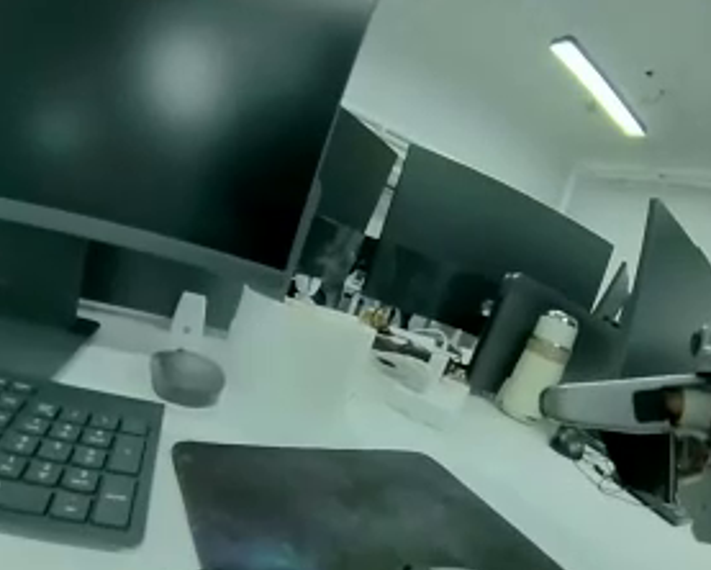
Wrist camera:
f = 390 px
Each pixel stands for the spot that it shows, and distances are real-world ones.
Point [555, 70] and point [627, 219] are 1.63 metres apart.
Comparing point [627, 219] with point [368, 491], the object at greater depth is point [627, 219].
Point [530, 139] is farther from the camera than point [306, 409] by 3.67 metres.
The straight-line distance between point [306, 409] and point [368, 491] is 0.12 metres.
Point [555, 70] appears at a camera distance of 3.54 metres.
